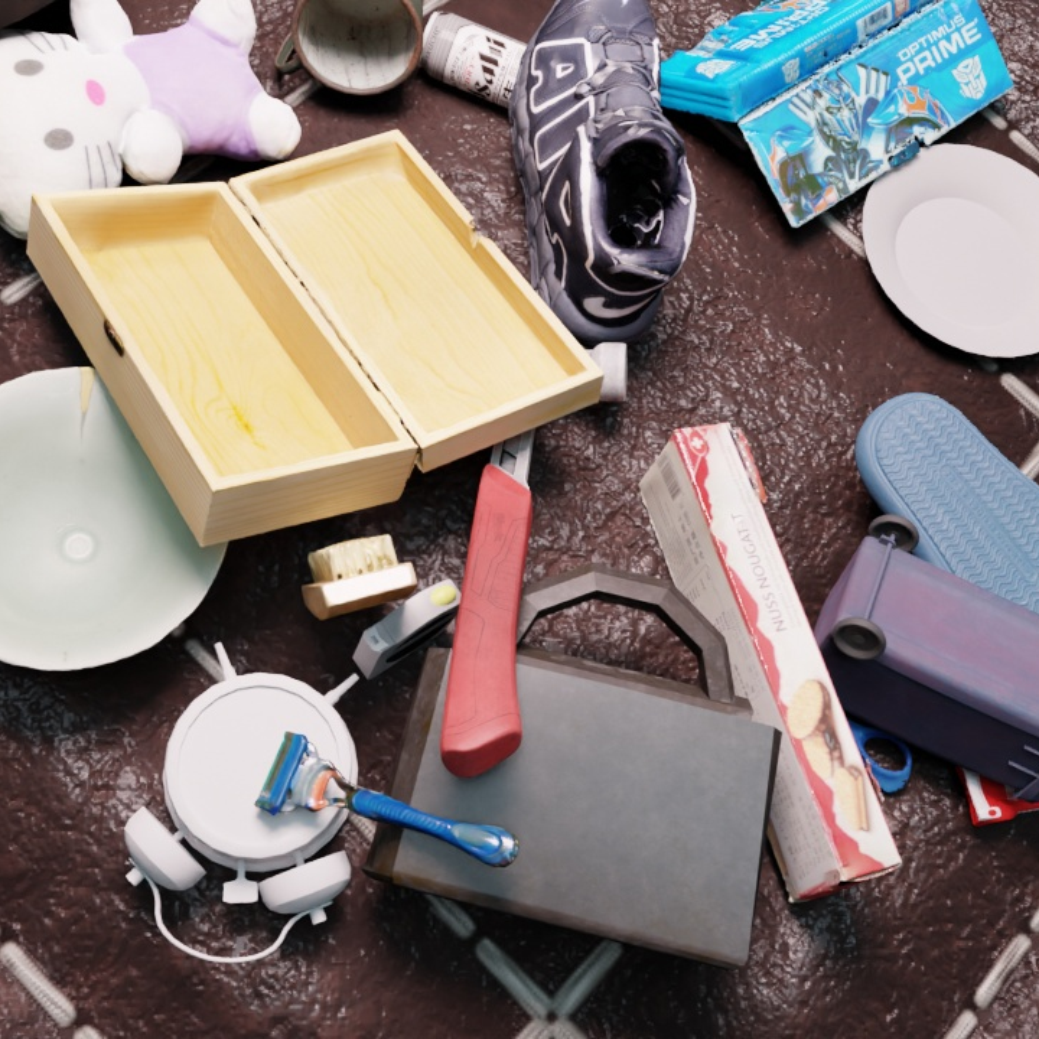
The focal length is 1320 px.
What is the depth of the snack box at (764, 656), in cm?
77.1
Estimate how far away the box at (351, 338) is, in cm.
77.1
